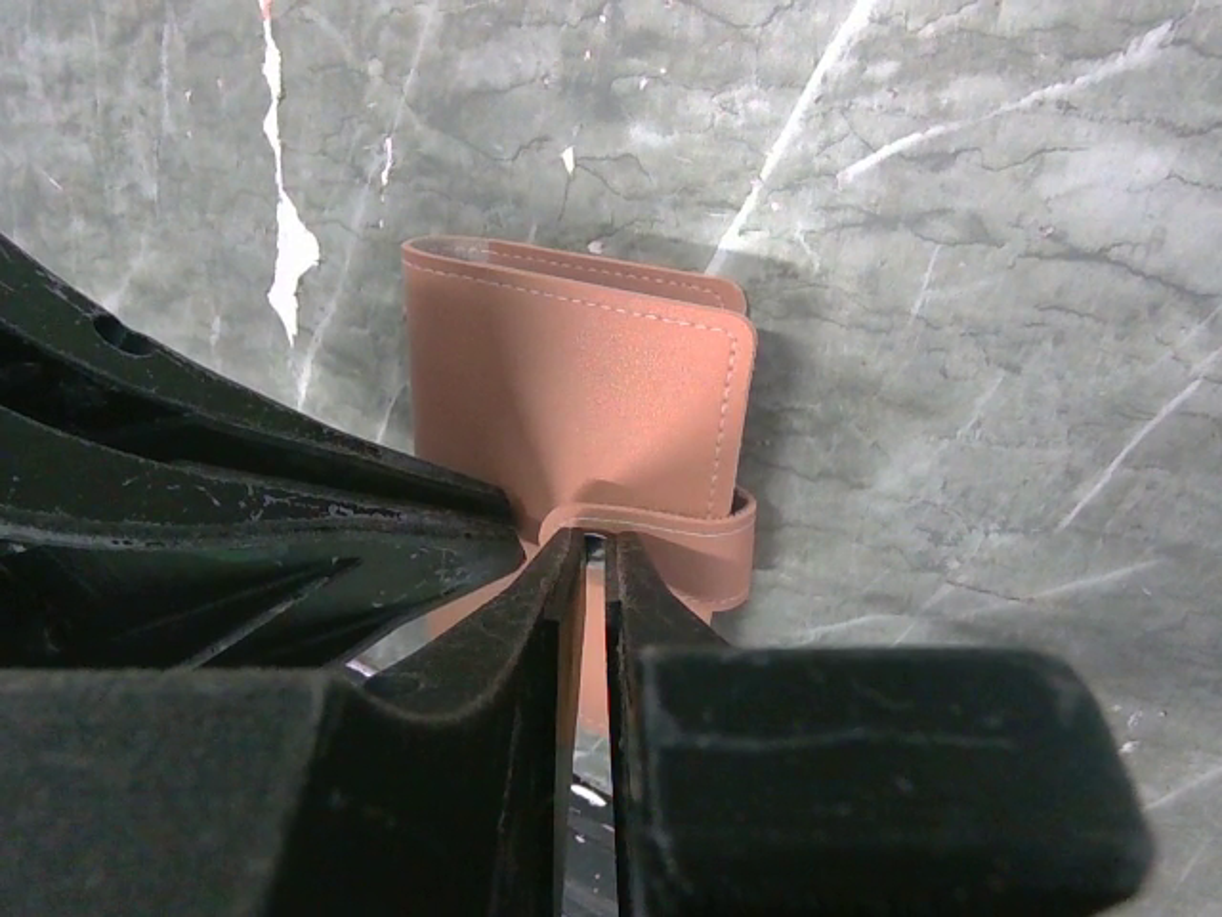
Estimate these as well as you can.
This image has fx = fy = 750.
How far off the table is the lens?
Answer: approximately 0.136 m
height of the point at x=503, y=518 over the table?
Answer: approximately 0.019 m
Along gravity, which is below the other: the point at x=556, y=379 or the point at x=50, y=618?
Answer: the point at x=556, y=379
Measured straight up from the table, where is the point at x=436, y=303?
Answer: approximately 0.017 m
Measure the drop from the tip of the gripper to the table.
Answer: approximately 0.021 m
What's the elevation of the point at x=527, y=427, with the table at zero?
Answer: approximately 0.016 m
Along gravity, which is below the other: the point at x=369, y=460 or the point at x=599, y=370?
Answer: the point at x=599, y=370
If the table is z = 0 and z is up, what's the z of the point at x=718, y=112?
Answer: approximately 0.000 m
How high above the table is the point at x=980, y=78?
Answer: approximately 0.000 m
